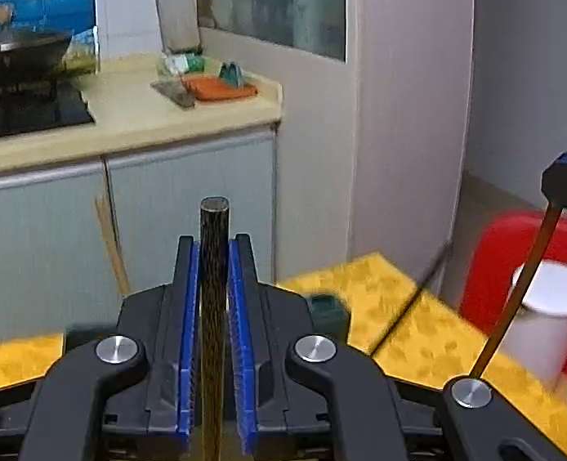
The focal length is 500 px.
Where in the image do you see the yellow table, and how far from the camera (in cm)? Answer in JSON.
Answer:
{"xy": [421, 324], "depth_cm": 60.9}

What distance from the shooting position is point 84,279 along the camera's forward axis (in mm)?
1030

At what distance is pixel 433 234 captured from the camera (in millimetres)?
1119

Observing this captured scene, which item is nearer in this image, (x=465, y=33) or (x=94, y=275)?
(x=465, y=33)

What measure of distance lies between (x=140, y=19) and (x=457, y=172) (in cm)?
100.4

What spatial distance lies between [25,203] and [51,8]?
0.677m

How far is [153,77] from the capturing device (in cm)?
131.4

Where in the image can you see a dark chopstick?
(212,373)

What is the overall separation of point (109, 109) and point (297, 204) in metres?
0.473

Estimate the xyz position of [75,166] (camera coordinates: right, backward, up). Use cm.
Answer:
(-40.2, -91.3, 11.7)

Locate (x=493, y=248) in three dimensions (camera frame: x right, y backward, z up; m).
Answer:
(0.387, -0.875, -0.047)

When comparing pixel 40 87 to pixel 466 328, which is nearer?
pixel 466 328

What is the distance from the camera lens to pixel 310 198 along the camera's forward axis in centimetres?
106.6

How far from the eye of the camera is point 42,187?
891 millimetres

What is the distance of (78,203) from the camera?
94.7 cm

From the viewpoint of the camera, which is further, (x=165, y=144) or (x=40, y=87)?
(x=40, y=87)

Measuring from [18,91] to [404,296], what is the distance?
1043 millimetres

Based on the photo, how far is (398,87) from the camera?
2.889ft

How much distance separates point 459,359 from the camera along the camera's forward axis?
1.811 ft
